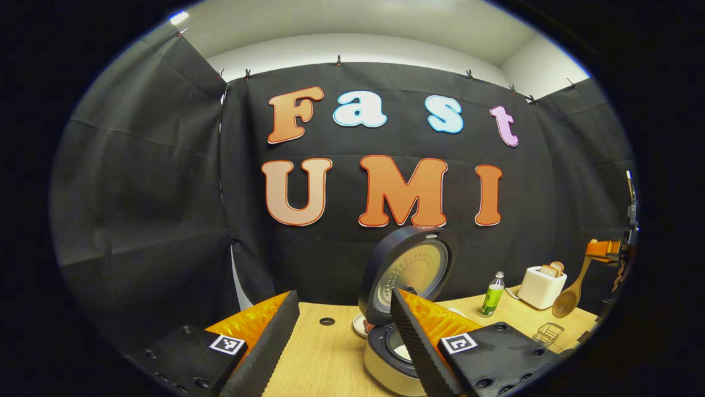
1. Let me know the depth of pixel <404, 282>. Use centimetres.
36.9
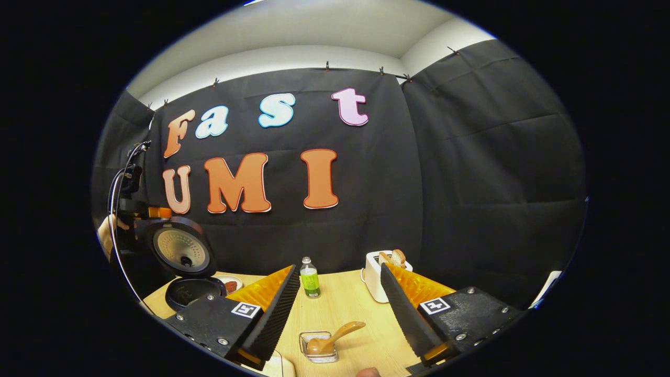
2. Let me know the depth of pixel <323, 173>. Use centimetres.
78.4
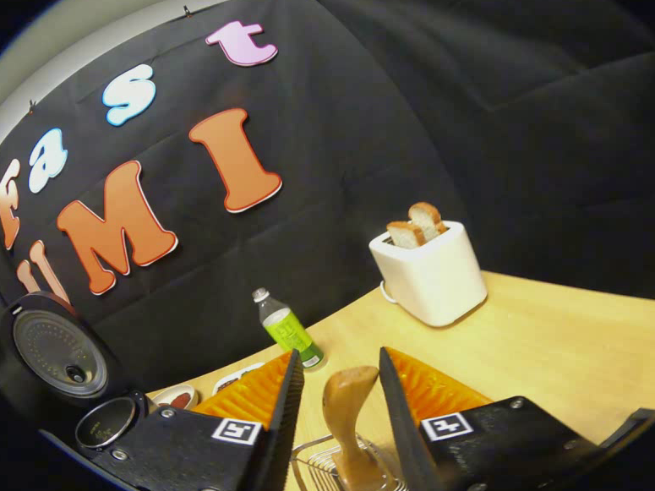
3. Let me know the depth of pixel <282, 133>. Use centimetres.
67.5
